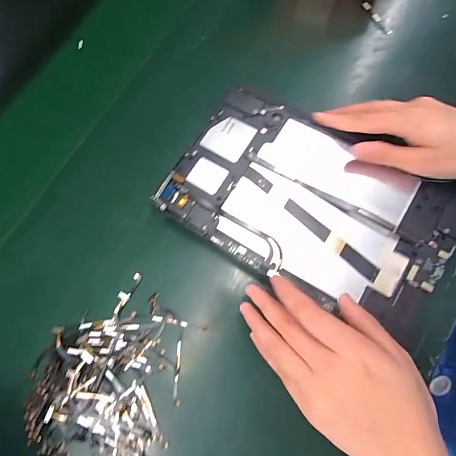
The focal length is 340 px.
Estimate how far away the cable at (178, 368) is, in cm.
30.0
